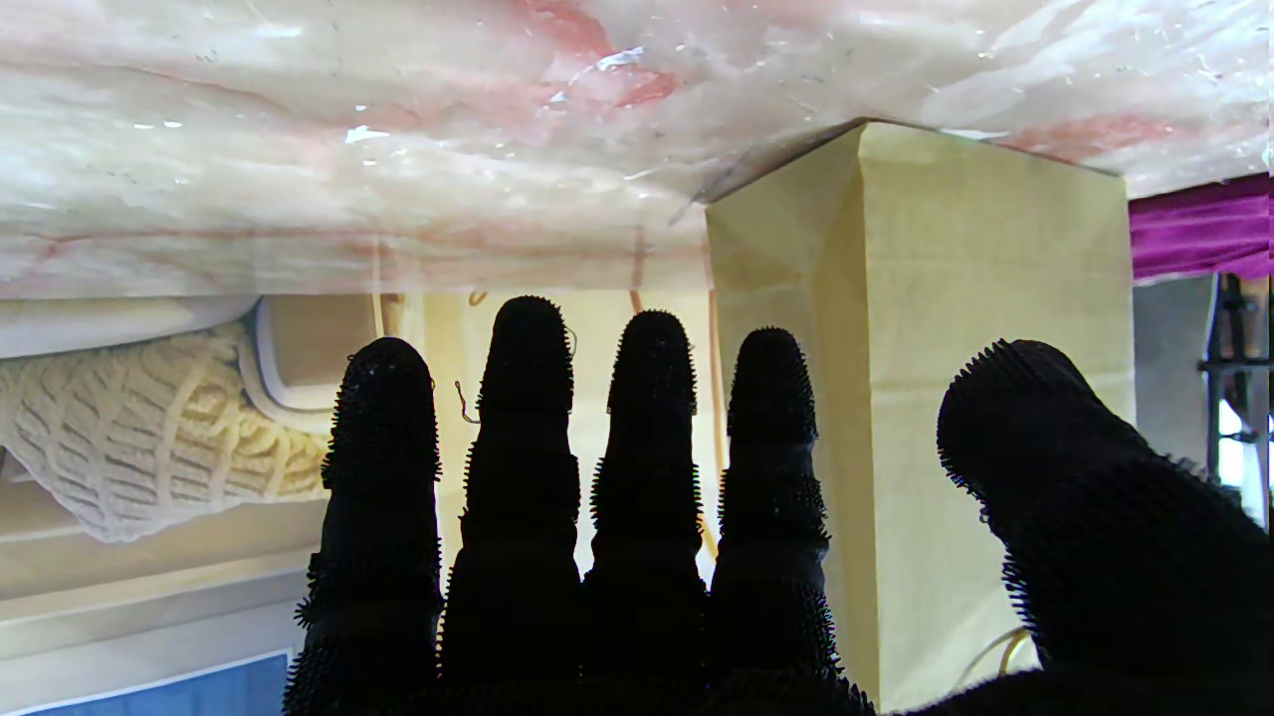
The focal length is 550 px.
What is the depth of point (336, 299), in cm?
51.1
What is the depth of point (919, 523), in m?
0.22
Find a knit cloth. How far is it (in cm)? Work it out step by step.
Location: (139, 436)
Edges: (146, 341), (176, 523)
Size in the image = sqrt((176 - 146)**2 + (523 - 341)**2) = 184 px
Real size ~ 15.8 cm
Distance from the camera = focal length * real size / size in the image = 550 * 15.8 / 184 = 47.2 cm
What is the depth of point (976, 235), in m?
0.24
